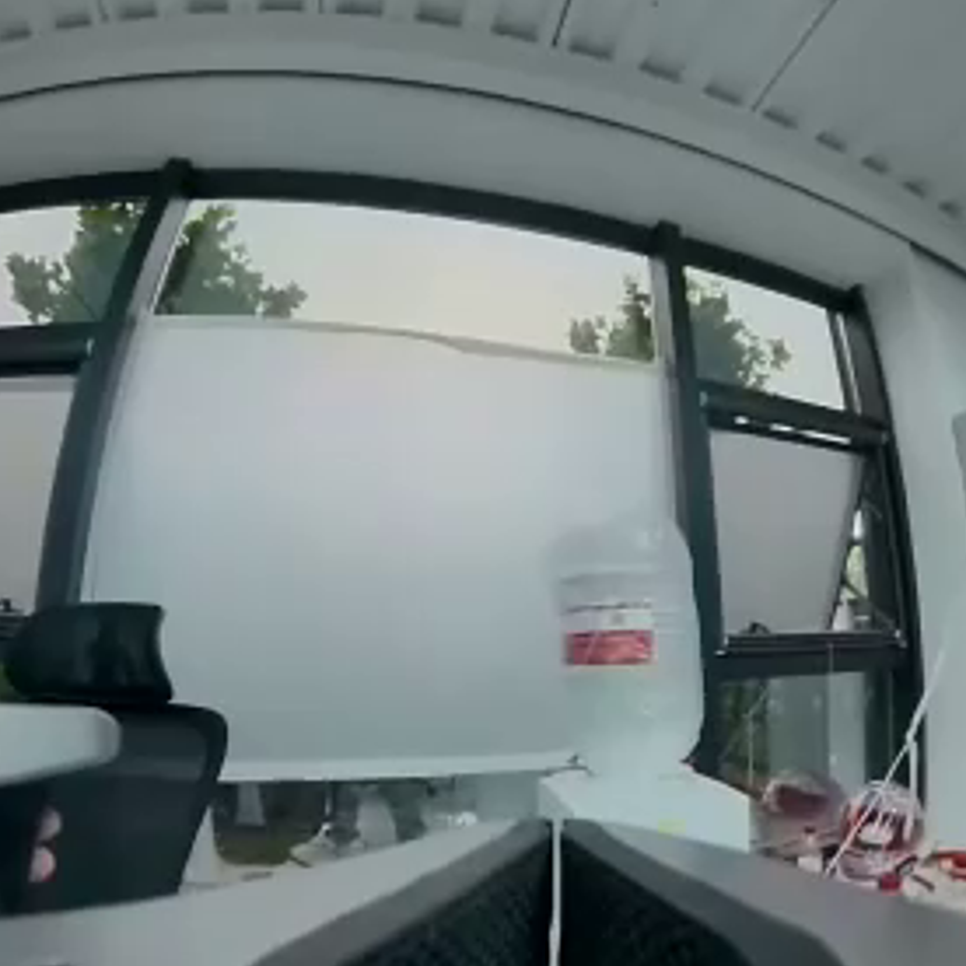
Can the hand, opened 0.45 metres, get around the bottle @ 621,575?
yep
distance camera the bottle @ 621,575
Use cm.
85.8 centimetres
